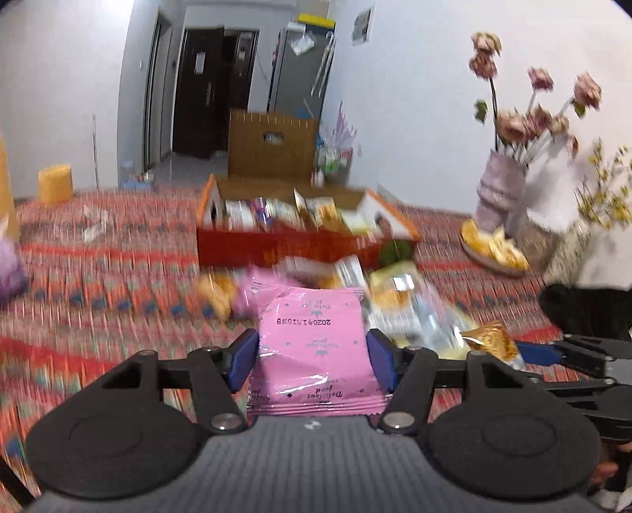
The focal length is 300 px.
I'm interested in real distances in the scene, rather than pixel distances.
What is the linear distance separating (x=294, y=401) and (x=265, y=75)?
4920 mm

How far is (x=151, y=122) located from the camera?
3089mm

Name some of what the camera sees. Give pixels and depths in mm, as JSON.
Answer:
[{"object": "pink snack packet", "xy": [312, 343], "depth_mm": 145}, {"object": "red open snack box", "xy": [292, 241], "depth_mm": 393}]

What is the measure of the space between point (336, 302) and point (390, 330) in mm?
173

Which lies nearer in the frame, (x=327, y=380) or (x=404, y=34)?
(x=327, y=380)

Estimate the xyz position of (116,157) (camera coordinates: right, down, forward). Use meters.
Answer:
(-1.830, -0.981, 2.170)

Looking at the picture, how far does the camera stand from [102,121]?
76.63 inches

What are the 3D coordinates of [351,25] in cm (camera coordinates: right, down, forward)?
(34.3, -214.6, 201.5)

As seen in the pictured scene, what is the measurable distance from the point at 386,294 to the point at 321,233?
11.8 centimetres

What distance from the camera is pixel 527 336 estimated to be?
36.5cm

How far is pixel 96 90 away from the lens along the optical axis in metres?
1.767

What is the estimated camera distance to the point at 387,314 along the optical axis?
33.9cm

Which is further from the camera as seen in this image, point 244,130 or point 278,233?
point 244,130

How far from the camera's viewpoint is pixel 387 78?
5.046 feet

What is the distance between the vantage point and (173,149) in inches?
158.65

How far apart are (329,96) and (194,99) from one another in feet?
7.689

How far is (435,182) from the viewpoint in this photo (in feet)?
3.943

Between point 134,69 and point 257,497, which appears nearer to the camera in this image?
point 257,497
